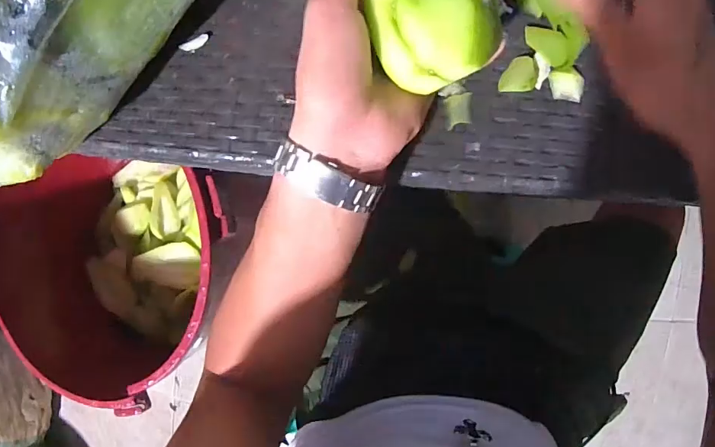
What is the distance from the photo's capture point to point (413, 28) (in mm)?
225

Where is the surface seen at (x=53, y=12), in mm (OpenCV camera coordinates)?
(-179, -115, 212)

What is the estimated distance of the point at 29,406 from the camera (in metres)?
0.938

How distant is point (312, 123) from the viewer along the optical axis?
247 millimetres

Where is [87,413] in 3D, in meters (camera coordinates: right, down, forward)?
(-0.718, 0.542, 1.052)

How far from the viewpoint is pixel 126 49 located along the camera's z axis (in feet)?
0.946

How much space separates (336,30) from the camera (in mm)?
231

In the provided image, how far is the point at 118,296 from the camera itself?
83.5 centimetres

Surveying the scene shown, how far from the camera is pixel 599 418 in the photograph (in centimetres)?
48.8

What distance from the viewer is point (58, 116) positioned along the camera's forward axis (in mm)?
276

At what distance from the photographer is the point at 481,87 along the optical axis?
0.332m

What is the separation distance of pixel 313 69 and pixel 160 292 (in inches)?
28.43

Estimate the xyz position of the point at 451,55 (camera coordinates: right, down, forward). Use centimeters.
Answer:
(4.8, -8.4, 22.5)
